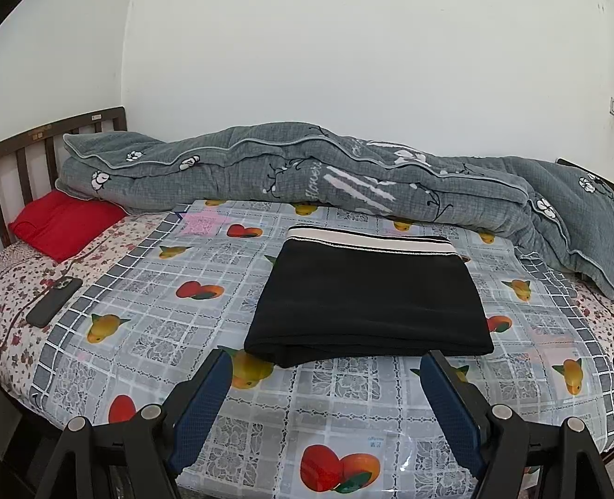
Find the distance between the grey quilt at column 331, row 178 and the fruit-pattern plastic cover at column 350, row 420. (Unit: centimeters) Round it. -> About 54cm.
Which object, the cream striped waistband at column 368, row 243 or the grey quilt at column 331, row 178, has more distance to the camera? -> The grey quilt.
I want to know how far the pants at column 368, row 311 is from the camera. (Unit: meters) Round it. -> I'd estimate 0.36m.
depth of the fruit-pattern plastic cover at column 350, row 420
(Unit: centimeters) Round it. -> Roughly 26cm.
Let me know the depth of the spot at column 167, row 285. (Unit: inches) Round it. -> Roughly 18in from the viewpoint.
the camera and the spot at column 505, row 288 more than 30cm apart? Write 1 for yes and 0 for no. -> 1
